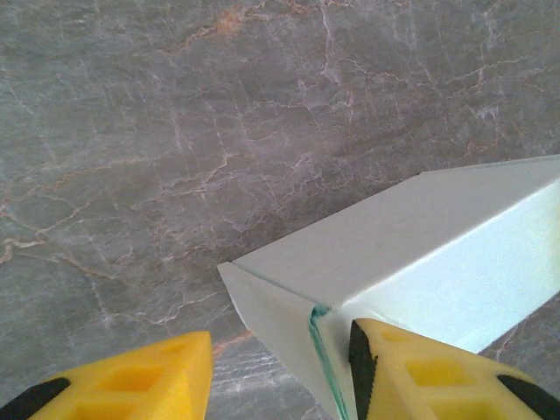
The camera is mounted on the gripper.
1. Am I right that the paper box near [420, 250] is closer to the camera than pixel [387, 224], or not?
yes
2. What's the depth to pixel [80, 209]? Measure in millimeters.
160 millimeters
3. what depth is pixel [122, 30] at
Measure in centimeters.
16.5 centimeters
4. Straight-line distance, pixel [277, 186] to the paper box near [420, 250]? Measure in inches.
4.0 inches
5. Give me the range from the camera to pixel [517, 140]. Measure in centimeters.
27.9 centimeters
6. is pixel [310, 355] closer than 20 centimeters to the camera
yes
